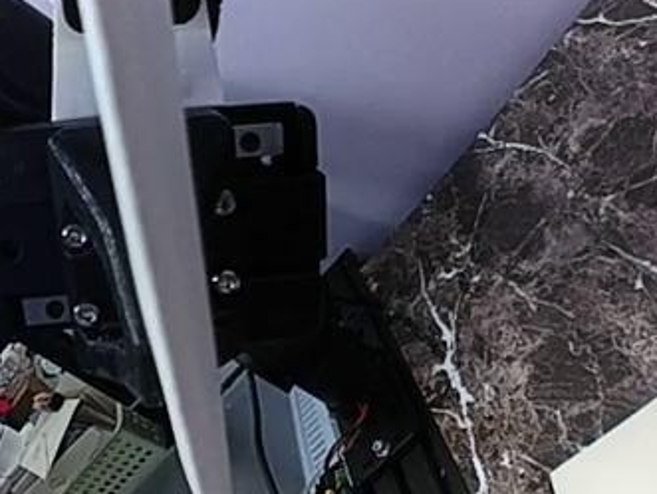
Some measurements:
Q1. What's the depth of the surface at 419,66 in this frame, in millimeters?
A1. ~693mm

Q2. camera to the surface at 395,266 longer than camera to the surface at 16,96?
A2. yes

Q3. Which one is less deep in the scene, the surface at 530,473 or the surface at 124,429?
A3. the surface at 530,473

